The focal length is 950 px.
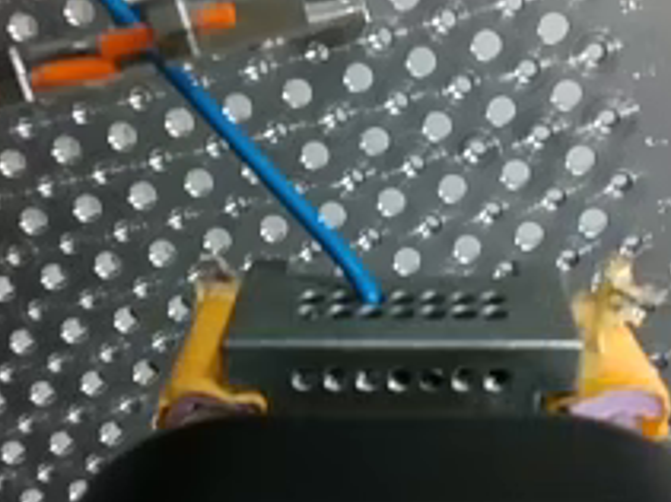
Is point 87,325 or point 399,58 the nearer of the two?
point 399,58

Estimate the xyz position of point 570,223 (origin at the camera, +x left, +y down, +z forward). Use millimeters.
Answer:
(-74, -9, 296)

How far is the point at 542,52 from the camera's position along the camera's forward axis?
0.928ft

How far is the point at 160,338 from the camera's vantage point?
337 mm

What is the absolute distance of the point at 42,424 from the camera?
1.166 feet

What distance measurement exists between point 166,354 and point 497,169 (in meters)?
0.13

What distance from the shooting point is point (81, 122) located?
12.56 inches

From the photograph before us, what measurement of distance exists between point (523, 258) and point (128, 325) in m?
0.14

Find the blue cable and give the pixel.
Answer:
(227, 122)

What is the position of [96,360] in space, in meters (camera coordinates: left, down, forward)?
(0.084, 0.039, 0.344)

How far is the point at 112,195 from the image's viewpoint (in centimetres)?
32.4

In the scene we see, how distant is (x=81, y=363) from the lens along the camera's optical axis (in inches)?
13.59

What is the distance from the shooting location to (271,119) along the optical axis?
306 mm

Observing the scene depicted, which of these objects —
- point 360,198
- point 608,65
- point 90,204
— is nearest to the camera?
point 608,65

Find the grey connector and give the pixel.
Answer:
(395, 338)

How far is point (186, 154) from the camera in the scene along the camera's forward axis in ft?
1.03

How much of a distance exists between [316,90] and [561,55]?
0.250 feet

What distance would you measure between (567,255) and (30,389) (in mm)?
197

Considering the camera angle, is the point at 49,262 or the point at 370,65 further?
the point at 49,262
